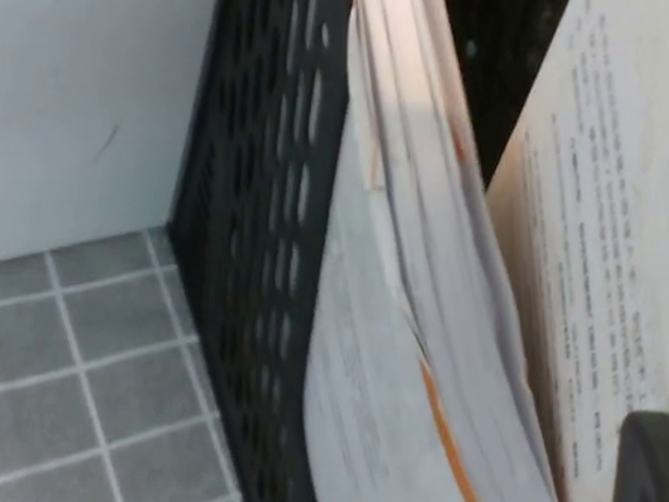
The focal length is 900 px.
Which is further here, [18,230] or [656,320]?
[18,230]

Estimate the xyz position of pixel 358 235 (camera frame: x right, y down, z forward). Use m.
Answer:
(0.006, -0.004, 0.236)

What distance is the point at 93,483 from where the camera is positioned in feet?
1.477

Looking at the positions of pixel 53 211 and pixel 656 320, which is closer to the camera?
pixel 656 320

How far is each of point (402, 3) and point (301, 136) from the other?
7.4 cm

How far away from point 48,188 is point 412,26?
282 millimetres

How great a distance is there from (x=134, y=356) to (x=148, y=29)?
0.196m

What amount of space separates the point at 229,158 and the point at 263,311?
6.4 centimetres

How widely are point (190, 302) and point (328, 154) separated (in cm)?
25.5

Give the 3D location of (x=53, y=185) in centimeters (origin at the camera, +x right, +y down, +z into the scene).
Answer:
(-13.4, -3.1, 44.4)

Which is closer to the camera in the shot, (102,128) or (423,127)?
(423,127)

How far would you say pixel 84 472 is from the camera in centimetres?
45.2

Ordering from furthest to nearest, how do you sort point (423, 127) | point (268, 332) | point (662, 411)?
point (268, 332)
point (423, 127)
point (662, 411)

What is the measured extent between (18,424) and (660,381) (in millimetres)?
402

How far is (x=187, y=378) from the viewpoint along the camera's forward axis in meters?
0.488

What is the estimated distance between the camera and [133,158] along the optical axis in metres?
0.438

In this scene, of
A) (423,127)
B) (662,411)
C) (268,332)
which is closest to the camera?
(662,411)

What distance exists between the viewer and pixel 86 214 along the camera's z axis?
1.571ft

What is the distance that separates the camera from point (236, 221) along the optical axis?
378mm

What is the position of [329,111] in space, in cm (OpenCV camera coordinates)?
(-0.1, -3.9, 25.1)

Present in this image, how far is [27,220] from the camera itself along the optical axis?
1.535ft

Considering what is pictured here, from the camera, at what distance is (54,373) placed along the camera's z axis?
0.472 m

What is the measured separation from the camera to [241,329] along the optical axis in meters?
0.406
